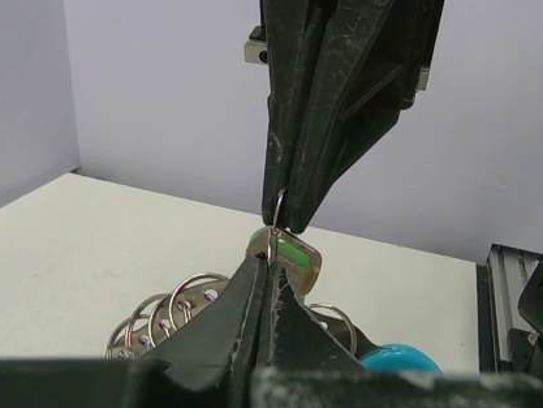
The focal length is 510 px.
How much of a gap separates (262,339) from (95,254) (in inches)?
25.61

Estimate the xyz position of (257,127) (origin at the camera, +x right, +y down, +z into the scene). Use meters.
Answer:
(-0.022, -0.123, 0.826)

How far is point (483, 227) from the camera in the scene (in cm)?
77.0

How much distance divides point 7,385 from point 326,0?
0.161 metres

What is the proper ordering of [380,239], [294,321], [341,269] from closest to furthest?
[294,321]
[341,269]
[380,239]

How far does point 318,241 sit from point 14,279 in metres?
0.409

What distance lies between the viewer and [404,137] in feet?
2.485

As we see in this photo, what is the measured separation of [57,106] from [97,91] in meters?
0.070

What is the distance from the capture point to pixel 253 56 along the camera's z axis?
22.6 centimetres

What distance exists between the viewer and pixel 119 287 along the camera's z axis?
2.077ft

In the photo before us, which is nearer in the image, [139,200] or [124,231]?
[124,231]

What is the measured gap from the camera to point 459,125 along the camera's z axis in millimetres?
723

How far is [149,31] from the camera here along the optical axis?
82.2cm

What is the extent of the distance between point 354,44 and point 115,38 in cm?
77.6

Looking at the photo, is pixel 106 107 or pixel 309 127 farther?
pixel 106 107

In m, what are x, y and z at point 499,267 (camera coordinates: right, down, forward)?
(0.331, 0.093, 0.731)

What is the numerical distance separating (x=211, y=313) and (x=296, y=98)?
0.087 m

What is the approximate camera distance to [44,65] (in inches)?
33.04

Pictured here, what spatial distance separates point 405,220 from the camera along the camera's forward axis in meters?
0.808

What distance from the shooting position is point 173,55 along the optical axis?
2.703 ft

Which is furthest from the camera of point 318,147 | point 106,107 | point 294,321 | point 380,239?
point 106,107

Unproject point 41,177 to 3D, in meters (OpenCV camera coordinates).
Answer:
(-0.390, -0.044, 0.875)

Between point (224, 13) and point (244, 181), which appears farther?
point (244, 181)
